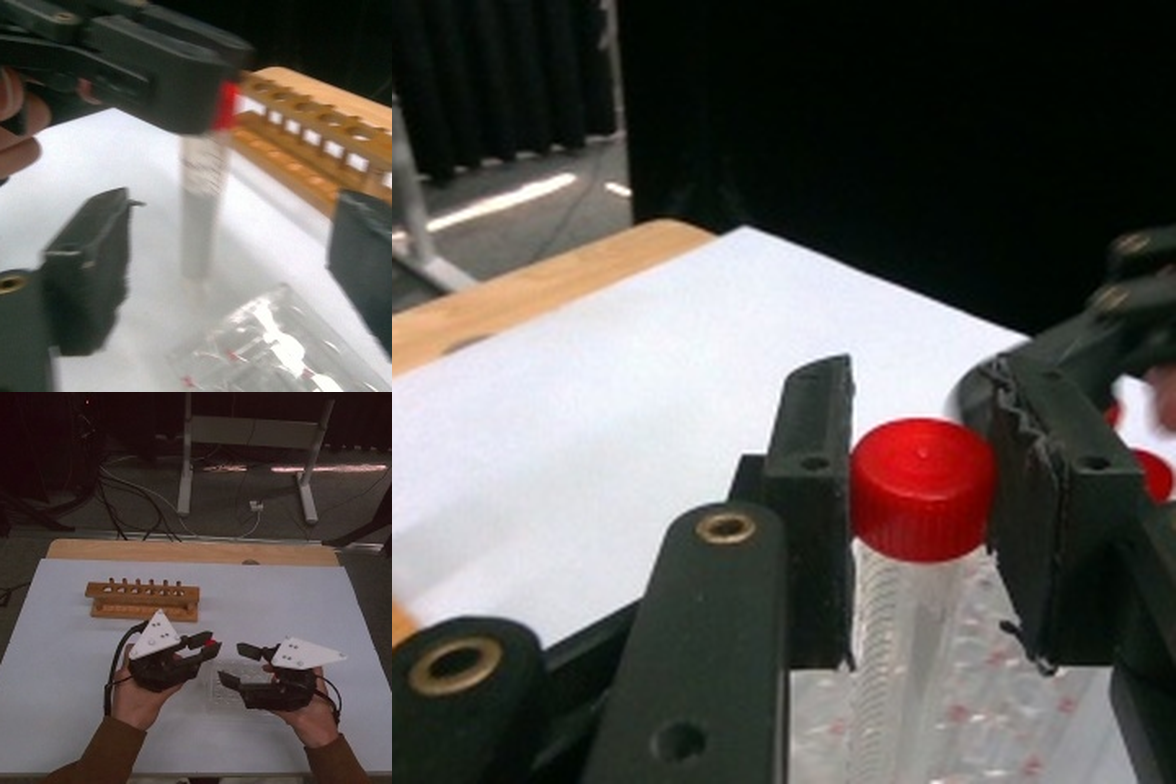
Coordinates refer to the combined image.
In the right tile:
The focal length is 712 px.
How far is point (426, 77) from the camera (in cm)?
192.9
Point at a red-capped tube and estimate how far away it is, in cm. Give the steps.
Position in the image: (916, 540)
Edge pixels: (922, 419), (922, 563)
Size in pixels = 563 − 419 = 144 px
Real size ≈ 1.8 cm
Distance = focal length × real size ÷ size in pixels = 712 × 1.8 ÷ 144 = 8.9 cm
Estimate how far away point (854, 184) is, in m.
1.290
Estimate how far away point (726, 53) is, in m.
1.396
